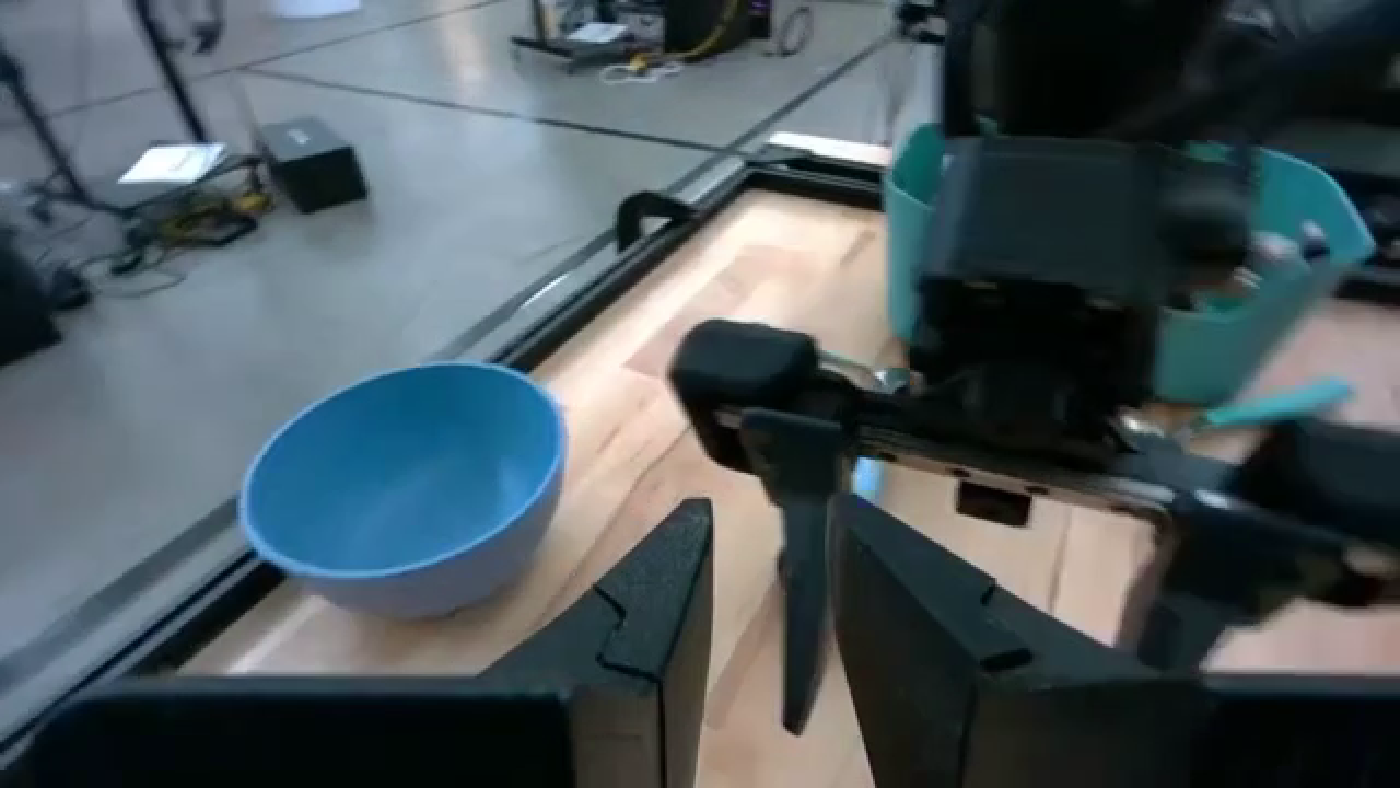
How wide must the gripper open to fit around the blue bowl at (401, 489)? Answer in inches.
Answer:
Approx. 5.7 inches
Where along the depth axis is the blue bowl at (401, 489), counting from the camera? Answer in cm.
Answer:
Approx. 39.9 centimeters
